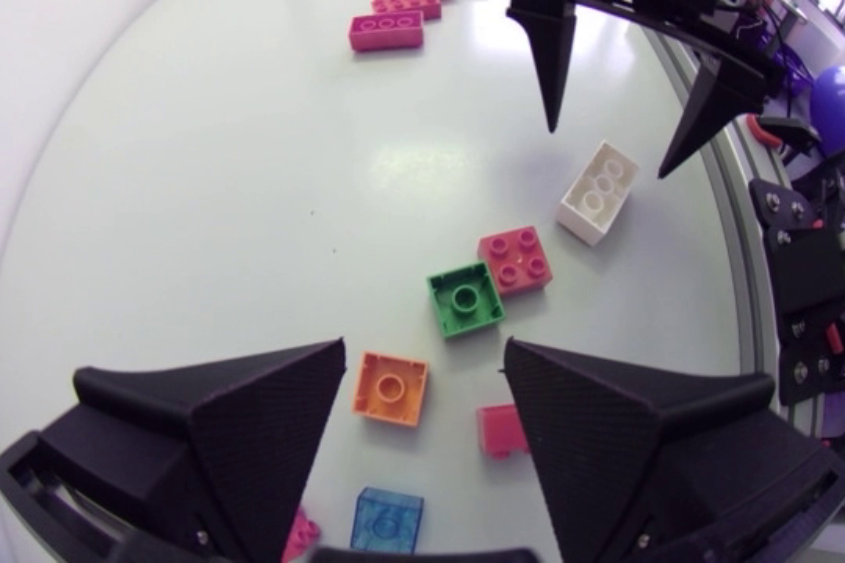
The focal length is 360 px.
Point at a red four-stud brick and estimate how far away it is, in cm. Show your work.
Pixel: (515, 260)
Edges: (503, 232), (525, 291)
Size in the image = √((525 − 503)² + (291 − 232)²) = 63 px
Physical size ≈ 3.3 cm
Distance = focal length × physical size ÷ size in the image = 360 × 3.3 ÷ 63 = 18.9 cm
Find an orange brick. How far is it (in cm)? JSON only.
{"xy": [388, 388], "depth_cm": 16.0}
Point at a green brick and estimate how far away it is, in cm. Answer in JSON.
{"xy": [465, 297], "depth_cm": 17.5}
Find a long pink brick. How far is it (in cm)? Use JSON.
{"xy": [387, 30], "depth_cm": 25.3}
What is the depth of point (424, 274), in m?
0.199
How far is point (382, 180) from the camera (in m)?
0.223
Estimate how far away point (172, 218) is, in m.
0.225
